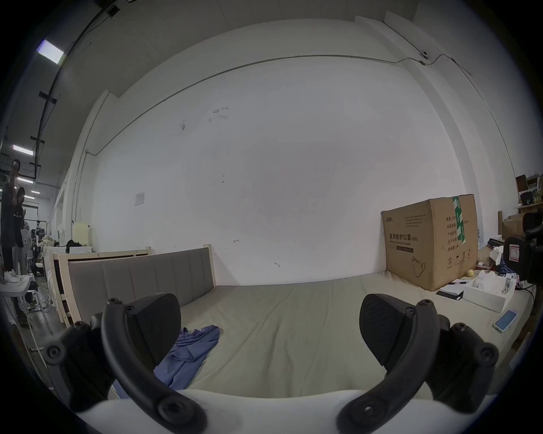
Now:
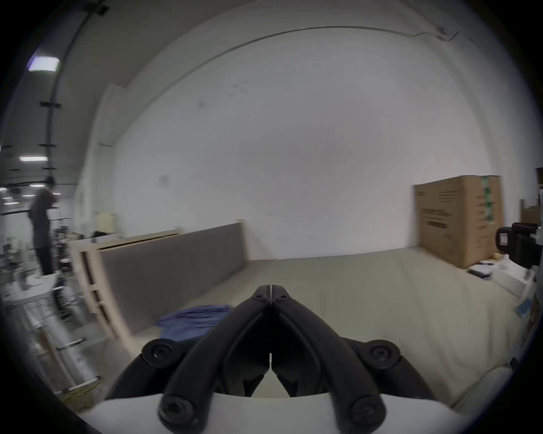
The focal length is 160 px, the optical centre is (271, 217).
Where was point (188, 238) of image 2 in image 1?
[153, 259]
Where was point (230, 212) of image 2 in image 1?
[199, 236]
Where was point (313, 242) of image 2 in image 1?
[278, 270]
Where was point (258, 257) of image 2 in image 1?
[222, 283]
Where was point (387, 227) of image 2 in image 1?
[353, 254]
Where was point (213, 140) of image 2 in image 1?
[188, 164]
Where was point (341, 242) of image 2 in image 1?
[306, 270]
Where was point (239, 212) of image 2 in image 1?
[207, 237]
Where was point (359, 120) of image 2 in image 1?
[328, 151]
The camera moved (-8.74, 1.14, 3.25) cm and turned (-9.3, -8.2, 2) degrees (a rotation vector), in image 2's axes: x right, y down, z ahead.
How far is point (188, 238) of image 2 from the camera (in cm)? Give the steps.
In image 1: (153, 259)
Lens distortion: too large to triangulate
Estimated depth: about 80.1 cm
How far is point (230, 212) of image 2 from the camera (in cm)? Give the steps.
In image 1: (199, 236)
Lens distortion: too large to triangulate
Estimated depth: about 146.9 cm
